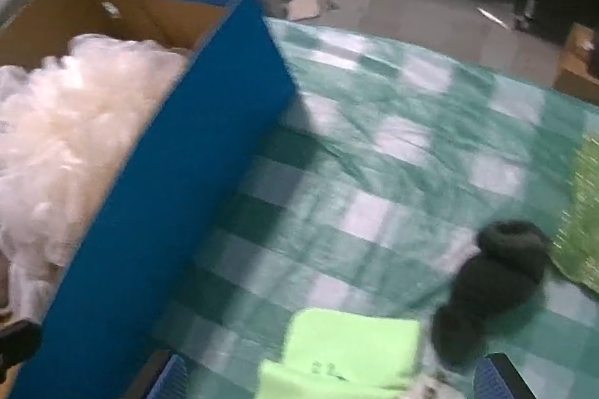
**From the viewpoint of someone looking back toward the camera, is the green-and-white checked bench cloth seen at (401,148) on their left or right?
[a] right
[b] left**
b

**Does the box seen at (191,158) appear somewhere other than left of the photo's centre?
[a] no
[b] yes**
a

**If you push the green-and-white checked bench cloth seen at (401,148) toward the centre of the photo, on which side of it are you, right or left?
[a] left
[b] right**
b

